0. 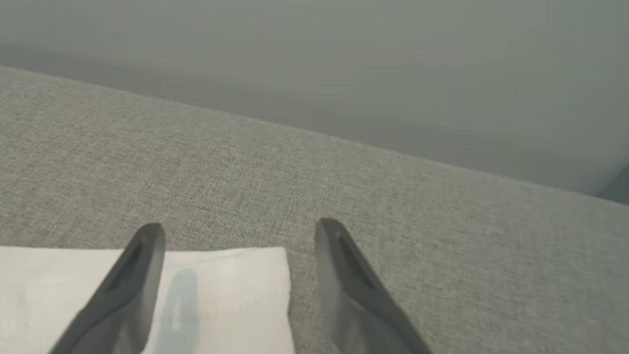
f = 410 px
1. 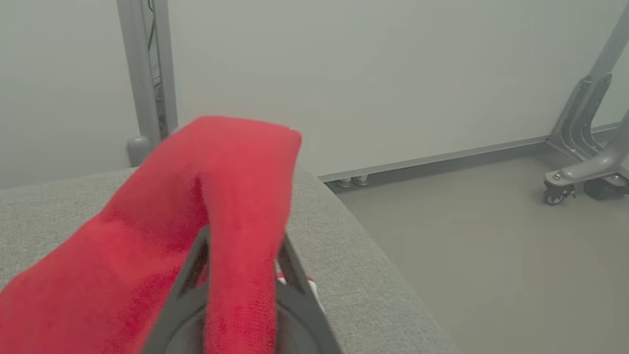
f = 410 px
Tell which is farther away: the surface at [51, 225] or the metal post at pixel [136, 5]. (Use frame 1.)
the metal post at pixel [136, 5]

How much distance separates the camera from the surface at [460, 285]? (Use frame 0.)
~6.1 inches

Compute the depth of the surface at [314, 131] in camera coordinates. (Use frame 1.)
~31.0 inches

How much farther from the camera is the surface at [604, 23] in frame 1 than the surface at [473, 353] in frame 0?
30.7 inches

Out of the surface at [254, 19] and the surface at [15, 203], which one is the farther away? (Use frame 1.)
the surface at [254, 19]

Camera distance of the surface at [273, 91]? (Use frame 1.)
~27.1 inches

